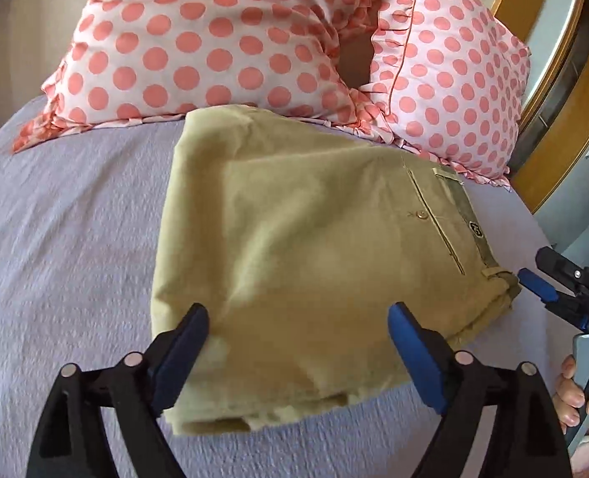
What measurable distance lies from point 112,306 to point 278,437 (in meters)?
0.120

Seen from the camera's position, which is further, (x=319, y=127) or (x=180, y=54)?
(x=319, y=127)

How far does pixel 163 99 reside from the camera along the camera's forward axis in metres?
0.225

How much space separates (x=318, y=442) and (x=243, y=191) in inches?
6.50

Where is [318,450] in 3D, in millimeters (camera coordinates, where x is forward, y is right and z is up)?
(104, 12, -116)

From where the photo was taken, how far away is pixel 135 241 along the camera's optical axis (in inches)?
6.03

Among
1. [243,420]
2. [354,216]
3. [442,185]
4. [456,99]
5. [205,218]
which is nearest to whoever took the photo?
[243,420]

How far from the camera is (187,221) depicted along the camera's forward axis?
143 millimetres

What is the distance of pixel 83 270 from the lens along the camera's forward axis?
0.412 ft

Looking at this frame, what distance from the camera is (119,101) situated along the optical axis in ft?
0.664

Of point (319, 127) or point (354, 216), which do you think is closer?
point (354, 216)

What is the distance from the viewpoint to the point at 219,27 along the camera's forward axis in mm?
207

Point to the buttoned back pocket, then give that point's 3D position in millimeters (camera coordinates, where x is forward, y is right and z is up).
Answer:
(433,221), at (220, 134, 17)

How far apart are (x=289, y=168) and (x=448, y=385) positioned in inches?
6.80

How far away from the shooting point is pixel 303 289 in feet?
0.477

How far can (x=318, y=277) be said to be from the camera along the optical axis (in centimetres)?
15.4

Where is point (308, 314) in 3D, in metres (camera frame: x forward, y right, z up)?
(0.134, 0.007, -0.041)

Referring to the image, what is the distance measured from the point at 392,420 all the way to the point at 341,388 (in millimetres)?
60

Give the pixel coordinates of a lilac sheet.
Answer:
[62,251]
